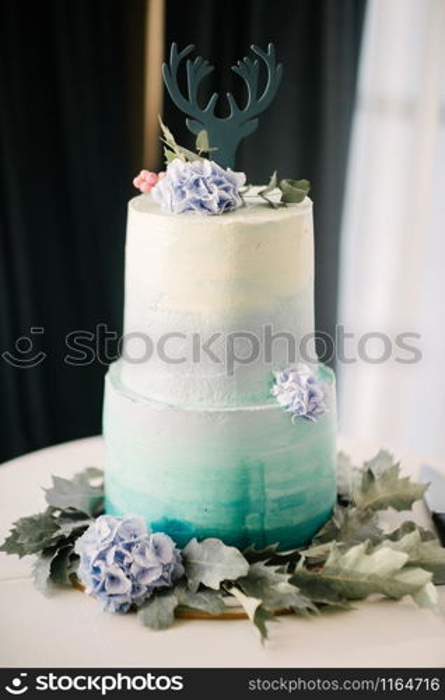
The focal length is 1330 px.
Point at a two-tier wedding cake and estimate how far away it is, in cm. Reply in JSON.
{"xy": [221, 353], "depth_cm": 114.6}
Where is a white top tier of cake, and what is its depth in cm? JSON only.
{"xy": [217, 301], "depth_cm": 113.7}
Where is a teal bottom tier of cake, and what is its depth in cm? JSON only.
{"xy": [219, 469], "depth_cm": 114.8}
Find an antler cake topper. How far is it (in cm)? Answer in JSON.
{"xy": [237, 115], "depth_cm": 119.1}
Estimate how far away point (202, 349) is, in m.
1.146
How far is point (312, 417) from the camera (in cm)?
116.3
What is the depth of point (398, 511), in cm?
127.4
